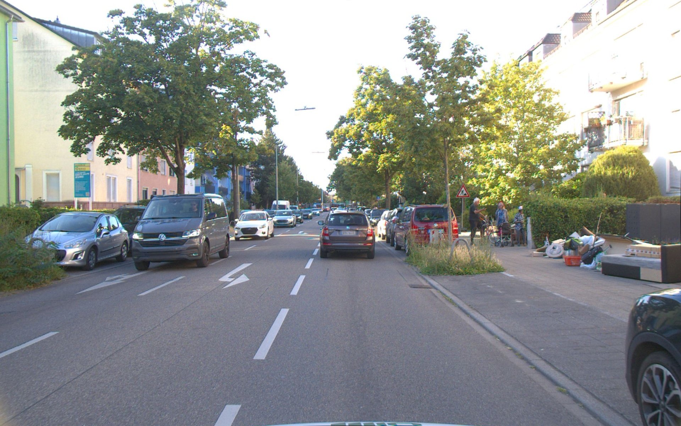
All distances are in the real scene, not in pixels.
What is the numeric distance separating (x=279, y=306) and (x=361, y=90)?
2885 cm

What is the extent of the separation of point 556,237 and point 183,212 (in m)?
12.6

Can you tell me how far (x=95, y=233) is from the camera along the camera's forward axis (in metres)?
16.1

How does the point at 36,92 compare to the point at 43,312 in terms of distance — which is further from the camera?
the point at 36,92

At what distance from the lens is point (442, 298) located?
10.4 m

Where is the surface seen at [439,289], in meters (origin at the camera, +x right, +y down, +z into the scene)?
(1.85, 1.52, 11.37)

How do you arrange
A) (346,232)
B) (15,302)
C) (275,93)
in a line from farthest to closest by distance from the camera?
1. (275,93)
2. (346,232)
3. (15,302)

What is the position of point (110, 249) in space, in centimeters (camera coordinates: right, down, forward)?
(-705, 113, 1715)

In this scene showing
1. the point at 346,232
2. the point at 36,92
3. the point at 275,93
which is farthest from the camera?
the point at 36,92

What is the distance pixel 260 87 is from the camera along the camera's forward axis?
26.3 metres

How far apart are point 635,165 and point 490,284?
16.3 m

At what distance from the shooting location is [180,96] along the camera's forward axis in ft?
73.4

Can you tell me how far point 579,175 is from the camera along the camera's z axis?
2920 centimetres

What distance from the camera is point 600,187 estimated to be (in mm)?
24802

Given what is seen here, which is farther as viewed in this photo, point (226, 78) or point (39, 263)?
point (226, 78)

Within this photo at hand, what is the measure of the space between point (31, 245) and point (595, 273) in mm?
12453

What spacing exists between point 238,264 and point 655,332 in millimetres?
12992

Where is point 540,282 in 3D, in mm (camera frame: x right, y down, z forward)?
(3945, 1409, 11654)

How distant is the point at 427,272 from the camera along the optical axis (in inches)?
552

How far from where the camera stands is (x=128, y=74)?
23882 mm

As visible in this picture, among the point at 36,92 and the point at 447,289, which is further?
the point at 36,92

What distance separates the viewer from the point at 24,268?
1188cm

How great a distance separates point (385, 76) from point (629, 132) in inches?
614
